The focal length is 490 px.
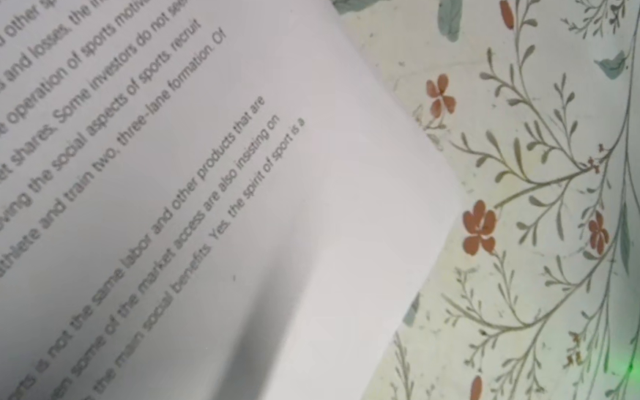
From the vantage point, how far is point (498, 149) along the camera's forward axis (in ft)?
0.644

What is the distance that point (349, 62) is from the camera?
15.5cm

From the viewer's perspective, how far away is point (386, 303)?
0.158 meters

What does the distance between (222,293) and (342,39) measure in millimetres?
81

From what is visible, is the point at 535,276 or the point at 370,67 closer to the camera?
the point at 370,67

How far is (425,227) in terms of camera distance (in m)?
0.170

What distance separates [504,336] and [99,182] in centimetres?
15.0

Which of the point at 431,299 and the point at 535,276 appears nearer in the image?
the point at 431,299

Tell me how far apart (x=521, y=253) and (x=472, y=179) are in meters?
0.035

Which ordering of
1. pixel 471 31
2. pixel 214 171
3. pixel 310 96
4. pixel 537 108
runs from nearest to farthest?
1. pixel 214 171
2. pixel 310 96
3. pixel 471 31
4. pixel 537 108

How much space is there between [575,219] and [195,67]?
175 millimetres

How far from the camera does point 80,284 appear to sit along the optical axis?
103 millimetres

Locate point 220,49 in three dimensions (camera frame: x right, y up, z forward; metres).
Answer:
(-0.027, 0.037, 0.127)

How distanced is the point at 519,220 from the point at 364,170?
78 mm

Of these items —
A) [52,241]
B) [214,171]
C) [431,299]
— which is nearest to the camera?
[52,241]

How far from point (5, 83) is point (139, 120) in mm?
30

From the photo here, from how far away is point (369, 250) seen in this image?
0.155m

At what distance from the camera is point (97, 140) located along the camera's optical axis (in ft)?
0.348

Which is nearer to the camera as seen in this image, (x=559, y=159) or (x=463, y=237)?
(x=463, y=237)

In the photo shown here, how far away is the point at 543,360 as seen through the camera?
20.4 centimetres

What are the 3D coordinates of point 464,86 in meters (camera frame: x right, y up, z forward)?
(0.051, 0.039, 0.187)

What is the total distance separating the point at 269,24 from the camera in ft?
0.449

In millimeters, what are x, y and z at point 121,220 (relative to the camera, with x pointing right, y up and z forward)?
(-46, -4, 109)
